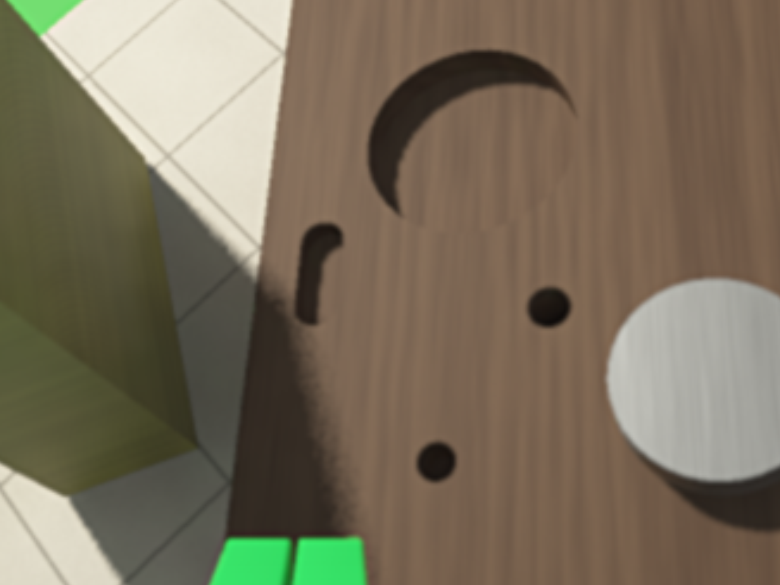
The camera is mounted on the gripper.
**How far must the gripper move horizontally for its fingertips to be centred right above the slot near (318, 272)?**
approximately 5.8 centimetres

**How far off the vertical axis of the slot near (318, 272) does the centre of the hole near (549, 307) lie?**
approximately 3.8 centimetres

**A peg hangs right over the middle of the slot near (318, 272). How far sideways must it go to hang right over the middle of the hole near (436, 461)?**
approximately 3.8 centimetres

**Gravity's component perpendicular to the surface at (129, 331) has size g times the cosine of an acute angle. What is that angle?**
approximately 90°

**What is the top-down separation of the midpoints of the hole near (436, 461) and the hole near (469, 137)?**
approximately 5.5 centimetres

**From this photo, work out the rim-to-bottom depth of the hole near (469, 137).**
approximately 0.6 centimetres

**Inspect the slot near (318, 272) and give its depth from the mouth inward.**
approximately 0.4 centimetres

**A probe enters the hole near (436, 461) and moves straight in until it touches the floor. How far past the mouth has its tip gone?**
approximately 0.8 centimetres

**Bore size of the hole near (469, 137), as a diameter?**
approximately 3.5 centimetres

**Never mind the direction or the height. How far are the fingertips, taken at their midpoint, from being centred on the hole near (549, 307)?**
approximately 5.5 centimetres

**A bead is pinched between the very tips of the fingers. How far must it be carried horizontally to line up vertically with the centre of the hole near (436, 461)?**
approximately 2.7 centimetres

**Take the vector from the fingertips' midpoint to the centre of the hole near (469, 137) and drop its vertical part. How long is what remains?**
approximately 8.1 centimetres

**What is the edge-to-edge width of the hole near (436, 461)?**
approximately 0.6 centimetres

